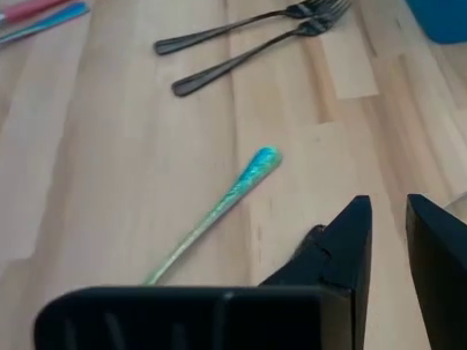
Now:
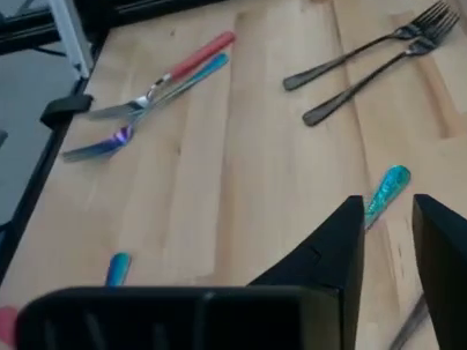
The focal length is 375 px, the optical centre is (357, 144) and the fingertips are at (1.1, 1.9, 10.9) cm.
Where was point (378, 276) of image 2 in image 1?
[233, 260]
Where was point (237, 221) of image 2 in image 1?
[73, 197]
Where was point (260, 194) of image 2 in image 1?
[107, 168]
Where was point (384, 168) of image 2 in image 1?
[255, 148]
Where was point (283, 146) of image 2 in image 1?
[144, 116]
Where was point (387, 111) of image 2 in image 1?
[267, 89]
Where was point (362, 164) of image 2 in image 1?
[231, 143]
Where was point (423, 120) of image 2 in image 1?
[302, 102]
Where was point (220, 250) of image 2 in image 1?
[45, 230]
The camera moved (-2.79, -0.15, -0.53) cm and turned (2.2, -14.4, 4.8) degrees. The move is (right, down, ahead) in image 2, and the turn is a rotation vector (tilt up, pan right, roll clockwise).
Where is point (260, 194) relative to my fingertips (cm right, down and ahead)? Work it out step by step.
Match in image 1: (107, 168)
Lens distortion: small, but the point shifts too little to triangulate reliably
Depth by eye ≈ 33.2 cm
Right of the camera = (x - centre x) · depth / focal length = (260 - 357) · 33.2 / 375 = -8.6 cm
Down from the camera = (y - centre y) · depth / focal length = (194 - 144) · 33.2 / 375 = 4.4 cm
From the fingertips = (right, down, depth) - fingertips = (-8.6, 4.4, 33.2) - (1.1, 1.9, 10.9) = (-9.7, 2.5, 22.3) cm
Would closing now pinch that exact spot? no
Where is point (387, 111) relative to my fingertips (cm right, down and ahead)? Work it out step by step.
Match in image 1: (267, 89)
Lens distortion: small
Corrected for the turn = (267, 89) rotated by (-2.2, 14.4, -4.8) degrees = (359, 109)
Shift in x = 359 - 387 = -28 px
Pixels from centre = 359 - 357 = 2 px
Depth = (focal length · move right - pixels from centre · move ahead) / shift = (375 · (-2.79) - 2 · (-0.53)) / (-28) = (-1046.25 - (-1.06)) / (-28) = -1045.19 / (-28) = 37.3 cm
Right of the camera = (x - centre x) · depth / focal length = (387 - 357) · 37.3 / 375 = 3.0 cm
Down from the camera = (y - centre y) · depth / focal length = (111 - 144) · 37.3 / 375 = -3.3 cm
From the fingertips = (right, down, depth) - fingertips = (3.0, -3.3, 37.3) - (1.1, 1.9, 10.9) = (1.9, -5.2, 26.4) cm
Would closing now pinch that exact spot? no
